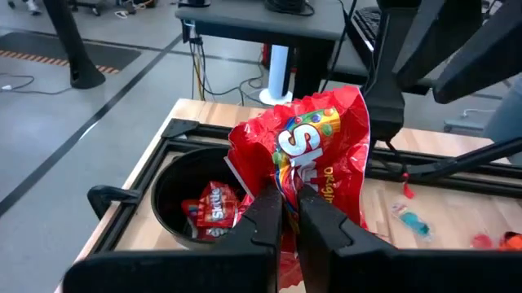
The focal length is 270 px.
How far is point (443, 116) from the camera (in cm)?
206.5
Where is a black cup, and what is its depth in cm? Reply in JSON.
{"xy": [200, 167], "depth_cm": 38.0}
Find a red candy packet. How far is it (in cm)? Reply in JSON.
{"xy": [302, 146], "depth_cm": 9.6}
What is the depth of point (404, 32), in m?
0.384
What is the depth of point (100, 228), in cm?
38.1
